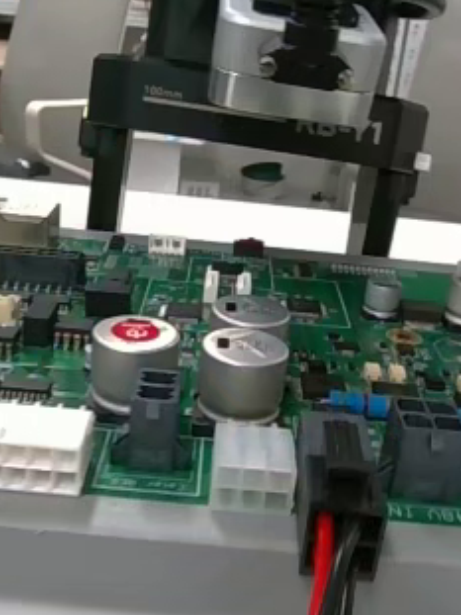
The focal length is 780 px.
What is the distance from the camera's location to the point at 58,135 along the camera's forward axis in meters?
1.665

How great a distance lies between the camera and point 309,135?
255mm

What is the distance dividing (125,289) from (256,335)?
57 mm

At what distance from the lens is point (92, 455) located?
14.5 cm

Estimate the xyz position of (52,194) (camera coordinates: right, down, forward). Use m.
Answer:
(-0.191, -0.121, 0.836)

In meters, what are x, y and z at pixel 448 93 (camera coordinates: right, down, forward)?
(0.519, -0.510, 1.849)

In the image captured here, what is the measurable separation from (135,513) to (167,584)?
0.013 m

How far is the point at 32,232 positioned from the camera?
243mm

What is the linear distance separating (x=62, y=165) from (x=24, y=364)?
1580mm

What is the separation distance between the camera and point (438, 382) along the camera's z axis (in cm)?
18.8

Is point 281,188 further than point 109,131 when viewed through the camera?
Yes

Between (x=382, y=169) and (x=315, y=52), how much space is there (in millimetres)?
71

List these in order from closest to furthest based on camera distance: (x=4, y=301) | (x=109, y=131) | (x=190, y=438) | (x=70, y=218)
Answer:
(x=190, y=438) < (x=4, y=301) < (x=109, y=131) < (x=70, y=218)

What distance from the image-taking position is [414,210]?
1.896 meters

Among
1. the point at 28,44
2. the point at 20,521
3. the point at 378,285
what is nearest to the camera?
the point at 20,521

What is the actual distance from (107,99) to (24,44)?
1776 mm

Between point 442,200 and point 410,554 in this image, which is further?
point 442,200

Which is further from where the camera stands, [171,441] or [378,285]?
[378,285]

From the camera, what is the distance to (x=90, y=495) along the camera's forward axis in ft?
0.449

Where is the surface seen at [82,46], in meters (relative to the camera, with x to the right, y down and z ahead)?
(-0.338, -0.597, 1.777)

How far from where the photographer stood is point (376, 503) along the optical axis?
12.5 cm

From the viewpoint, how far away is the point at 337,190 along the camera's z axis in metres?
2.845

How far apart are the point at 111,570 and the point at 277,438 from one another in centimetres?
3.8
